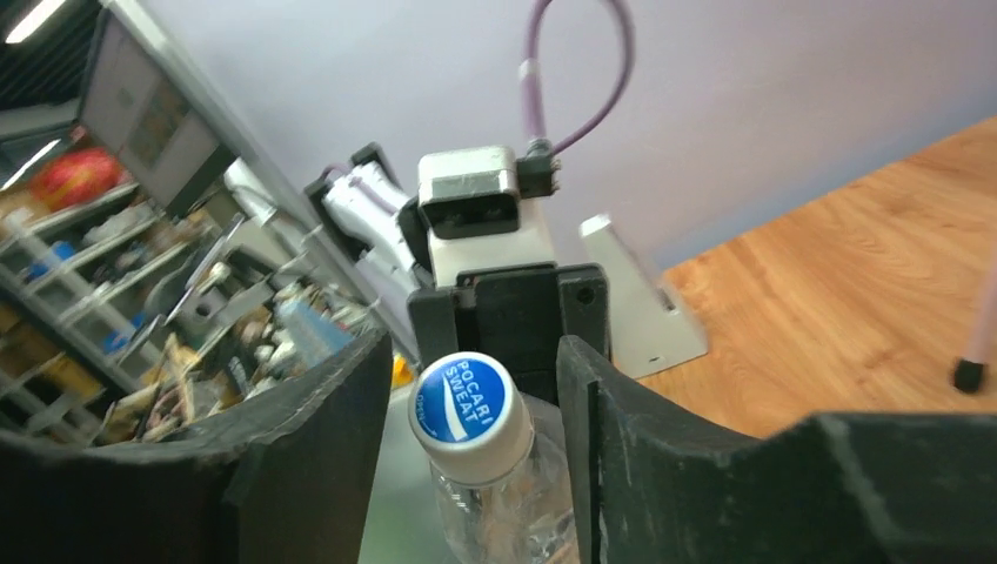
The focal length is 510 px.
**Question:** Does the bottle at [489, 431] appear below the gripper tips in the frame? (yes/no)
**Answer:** Yes.

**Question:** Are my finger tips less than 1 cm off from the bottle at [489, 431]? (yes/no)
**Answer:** No.

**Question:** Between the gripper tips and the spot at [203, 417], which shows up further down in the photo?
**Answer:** The spot at [203, 417].

